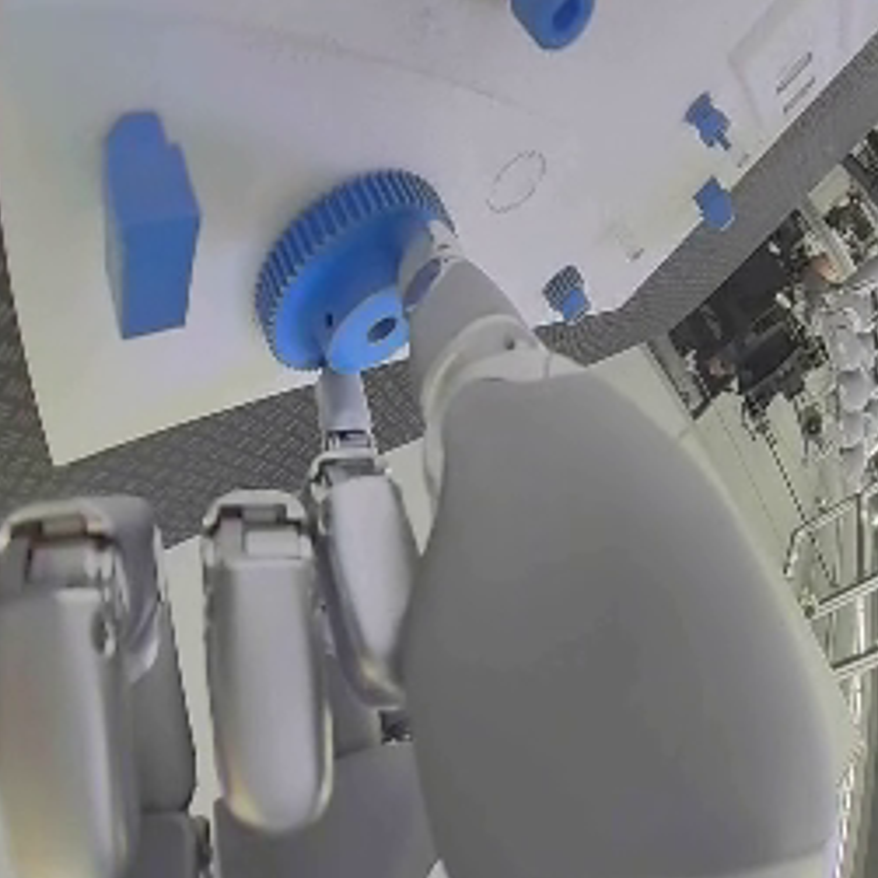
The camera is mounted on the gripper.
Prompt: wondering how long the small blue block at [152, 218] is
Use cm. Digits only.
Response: 3.3

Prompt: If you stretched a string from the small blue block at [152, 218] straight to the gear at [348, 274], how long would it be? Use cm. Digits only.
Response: 6.8

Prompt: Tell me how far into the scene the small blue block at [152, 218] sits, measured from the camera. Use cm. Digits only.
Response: 5.8

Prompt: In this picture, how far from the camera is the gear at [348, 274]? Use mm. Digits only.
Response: 123

